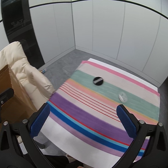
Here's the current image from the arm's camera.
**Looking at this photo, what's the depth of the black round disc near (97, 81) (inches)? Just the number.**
16.0

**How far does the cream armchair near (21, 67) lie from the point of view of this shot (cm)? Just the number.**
44.7

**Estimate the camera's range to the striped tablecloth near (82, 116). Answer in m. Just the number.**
0.309

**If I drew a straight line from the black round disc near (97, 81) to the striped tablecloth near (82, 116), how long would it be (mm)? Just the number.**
193

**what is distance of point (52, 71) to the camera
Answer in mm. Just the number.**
1172

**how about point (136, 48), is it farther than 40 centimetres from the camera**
yes

